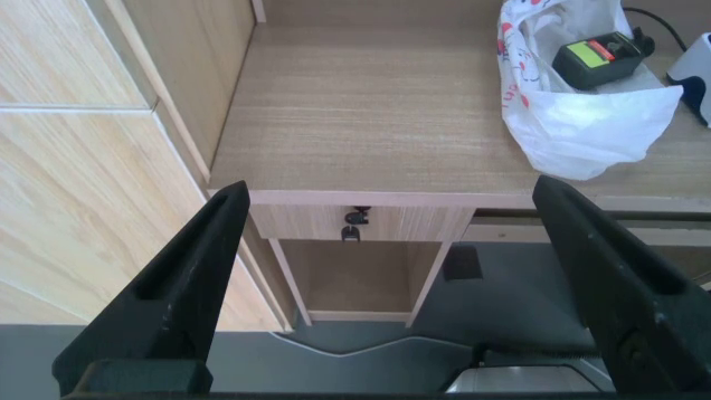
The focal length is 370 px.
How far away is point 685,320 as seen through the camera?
2.82 inches

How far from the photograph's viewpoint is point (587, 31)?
561mm

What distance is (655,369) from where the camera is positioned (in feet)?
0.244

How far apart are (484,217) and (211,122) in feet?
1.216

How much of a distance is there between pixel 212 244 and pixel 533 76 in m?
0.432

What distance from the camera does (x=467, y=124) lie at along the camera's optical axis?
47.5cm

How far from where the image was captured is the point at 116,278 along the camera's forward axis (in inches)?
26.07

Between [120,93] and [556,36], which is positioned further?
[556,36]

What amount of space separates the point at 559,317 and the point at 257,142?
1.009m

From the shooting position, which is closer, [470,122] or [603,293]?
[603,293]

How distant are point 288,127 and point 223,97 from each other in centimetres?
9.0

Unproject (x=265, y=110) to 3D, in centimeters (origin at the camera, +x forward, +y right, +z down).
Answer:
(48.2, -11.6, -11.5)

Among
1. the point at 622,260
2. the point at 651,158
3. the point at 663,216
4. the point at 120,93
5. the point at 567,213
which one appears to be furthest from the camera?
the point at 663,216

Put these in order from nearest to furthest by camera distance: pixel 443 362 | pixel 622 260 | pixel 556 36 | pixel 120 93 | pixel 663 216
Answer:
1. pixel 622 260
2. pixel 120 93
3. pixel 663 216
4. pixel 556 36
5. pixel 443 362

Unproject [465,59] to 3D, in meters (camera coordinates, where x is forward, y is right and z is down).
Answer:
(0.551, 0.162, -0.206)

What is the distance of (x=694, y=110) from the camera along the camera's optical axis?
491mm

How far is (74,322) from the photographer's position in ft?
3.135

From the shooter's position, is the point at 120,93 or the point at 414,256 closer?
the point at 120,93

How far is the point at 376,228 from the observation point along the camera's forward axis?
50.1cm

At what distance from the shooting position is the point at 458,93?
50.9cm

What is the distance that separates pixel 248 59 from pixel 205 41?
0.433 feet

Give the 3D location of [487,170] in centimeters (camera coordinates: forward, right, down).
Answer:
(43.3, 15.4, -3.4)

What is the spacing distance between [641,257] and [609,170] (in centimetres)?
42.2
